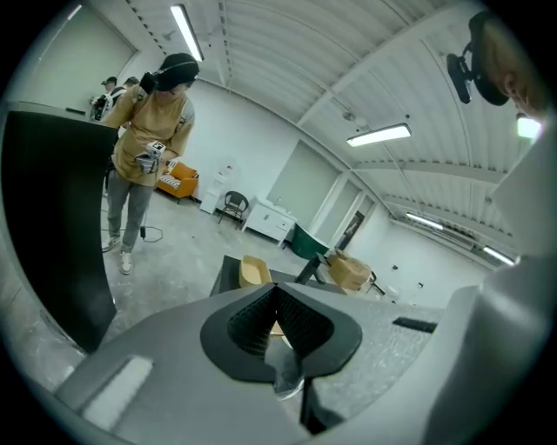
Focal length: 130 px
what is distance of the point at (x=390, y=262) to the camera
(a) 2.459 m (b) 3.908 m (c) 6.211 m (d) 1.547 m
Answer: b
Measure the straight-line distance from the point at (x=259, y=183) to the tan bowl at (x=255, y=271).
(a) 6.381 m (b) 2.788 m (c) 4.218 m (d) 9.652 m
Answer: b
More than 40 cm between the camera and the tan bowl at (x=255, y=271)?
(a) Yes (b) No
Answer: a
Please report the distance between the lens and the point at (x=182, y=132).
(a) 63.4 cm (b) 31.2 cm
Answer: a
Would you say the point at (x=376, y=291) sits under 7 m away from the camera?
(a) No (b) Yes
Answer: b
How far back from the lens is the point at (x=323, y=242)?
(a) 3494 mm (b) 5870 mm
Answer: a
